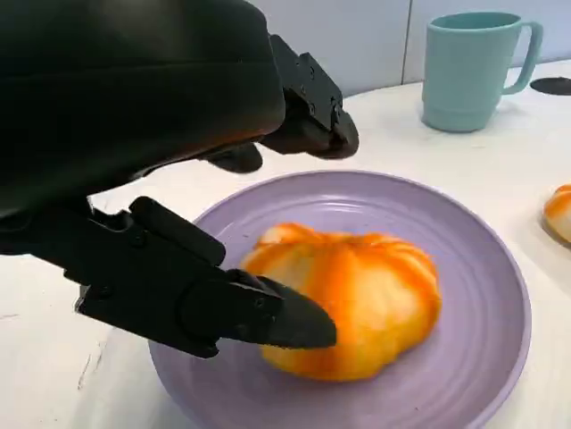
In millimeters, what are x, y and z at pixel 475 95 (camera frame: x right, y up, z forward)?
(142, 93, 267)

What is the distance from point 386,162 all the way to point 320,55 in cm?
15.3

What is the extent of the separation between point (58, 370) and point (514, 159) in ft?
1.073

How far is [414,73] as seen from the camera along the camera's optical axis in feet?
1.282

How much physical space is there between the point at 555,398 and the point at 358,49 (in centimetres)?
33.6

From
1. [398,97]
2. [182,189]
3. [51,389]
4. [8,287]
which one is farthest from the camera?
[398,97]

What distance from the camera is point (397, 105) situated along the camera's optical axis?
1.169ft

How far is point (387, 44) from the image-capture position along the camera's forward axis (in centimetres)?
36.4

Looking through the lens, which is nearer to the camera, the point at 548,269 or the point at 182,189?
the point at 548,269

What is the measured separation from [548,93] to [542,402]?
0.307 m

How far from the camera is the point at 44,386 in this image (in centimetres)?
17.7

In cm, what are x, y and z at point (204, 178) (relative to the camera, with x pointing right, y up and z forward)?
(-7.3, 3.2, 30.1)

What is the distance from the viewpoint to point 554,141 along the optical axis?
0.273 metres

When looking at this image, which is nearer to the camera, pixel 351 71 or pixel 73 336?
pixel 73 336

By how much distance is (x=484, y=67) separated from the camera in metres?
0.249

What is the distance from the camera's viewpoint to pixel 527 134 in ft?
0.936

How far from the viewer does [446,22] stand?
0.285m

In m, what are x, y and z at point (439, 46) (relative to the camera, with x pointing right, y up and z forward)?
(0.109, 0.124, 0.254)

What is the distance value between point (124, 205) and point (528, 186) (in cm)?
30.0

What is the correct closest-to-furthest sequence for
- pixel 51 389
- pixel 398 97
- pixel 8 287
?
pixel 51 389, pixel 8 287, pixel 398 97

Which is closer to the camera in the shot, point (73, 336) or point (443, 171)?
point (73, 336)

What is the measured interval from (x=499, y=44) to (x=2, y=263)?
0.385m

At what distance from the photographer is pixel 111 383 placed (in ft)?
0.583
